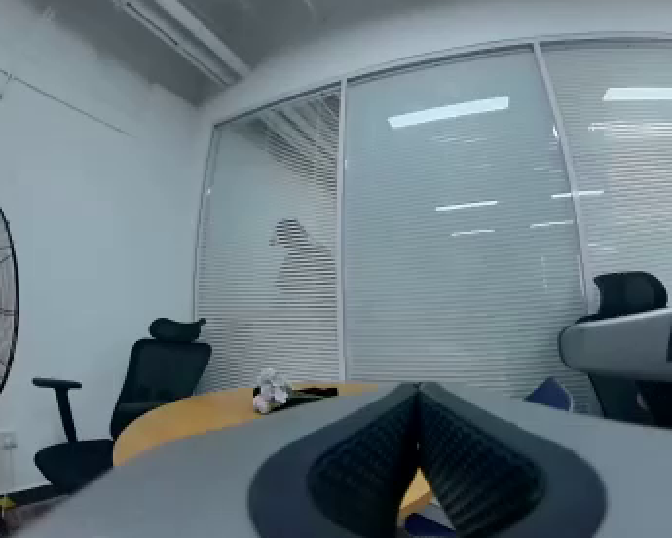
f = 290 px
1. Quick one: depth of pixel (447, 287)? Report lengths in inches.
About 47.4 in
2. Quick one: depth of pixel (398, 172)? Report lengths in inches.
About 53.7 in
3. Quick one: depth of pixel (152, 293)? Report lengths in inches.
About 71.6 in
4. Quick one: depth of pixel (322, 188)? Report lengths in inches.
About 61.8 in
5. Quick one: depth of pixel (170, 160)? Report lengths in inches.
About 78.6 in
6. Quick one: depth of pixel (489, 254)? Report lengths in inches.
About 44.3 in
